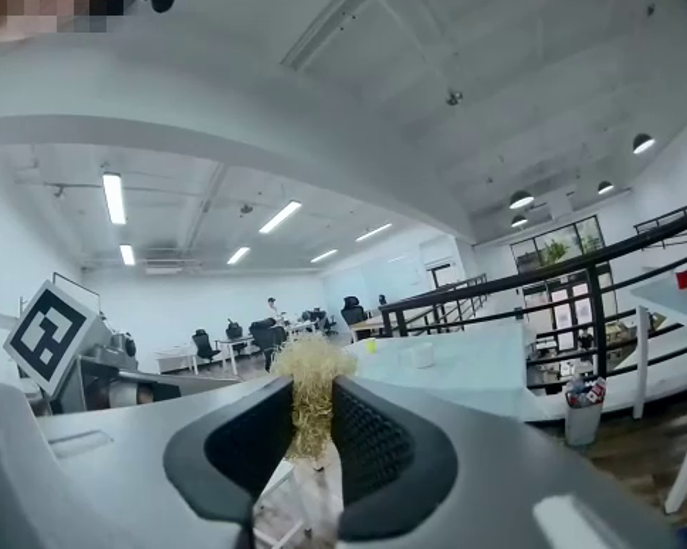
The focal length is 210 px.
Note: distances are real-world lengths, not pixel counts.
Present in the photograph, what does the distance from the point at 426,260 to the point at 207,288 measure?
6.75 m

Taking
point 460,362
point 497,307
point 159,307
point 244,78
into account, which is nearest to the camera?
point 460,362

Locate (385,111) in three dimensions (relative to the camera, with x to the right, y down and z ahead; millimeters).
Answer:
(705, -2500, 2872)

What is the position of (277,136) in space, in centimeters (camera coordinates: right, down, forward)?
(-48.0, -105.9, 143.1)

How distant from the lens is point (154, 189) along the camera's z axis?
2745 mm

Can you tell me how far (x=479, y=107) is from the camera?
2927 millimetres

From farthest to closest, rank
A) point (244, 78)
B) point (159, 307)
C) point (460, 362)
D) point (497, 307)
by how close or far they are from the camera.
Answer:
1. point (497, 307)
2. point (159, 307)
3. point (244, 78)
4. point (460, 362)

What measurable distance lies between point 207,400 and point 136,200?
4.79m

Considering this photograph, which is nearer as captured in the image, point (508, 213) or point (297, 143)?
point (297, 143)

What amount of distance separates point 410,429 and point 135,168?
4.11 meters

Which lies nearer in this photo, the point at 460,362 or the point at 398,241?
the point at 460,362

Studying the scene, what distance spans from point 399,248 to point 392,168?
4092 mm

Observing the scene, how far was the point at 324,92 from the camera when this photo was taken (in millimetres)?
2058

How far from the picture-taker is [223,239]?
5.41m

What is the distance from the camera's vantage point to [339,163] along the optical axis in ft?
6.35

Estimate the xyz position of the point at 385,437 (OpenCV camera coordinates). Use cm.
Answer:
(1.6, 5.7, 6.6)

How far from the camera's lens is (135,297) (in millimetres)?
4335

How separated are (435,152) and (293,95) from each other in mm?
3415

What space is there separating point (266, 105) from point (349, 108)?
141.1 cm

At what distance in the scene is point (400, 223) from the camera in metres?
6.45

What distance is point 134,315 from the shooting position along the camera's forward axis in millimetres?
4204

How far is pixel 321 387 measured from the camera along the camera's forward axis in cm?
10.0

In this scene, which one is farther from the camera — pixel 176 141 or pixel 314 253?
pixel 314 253
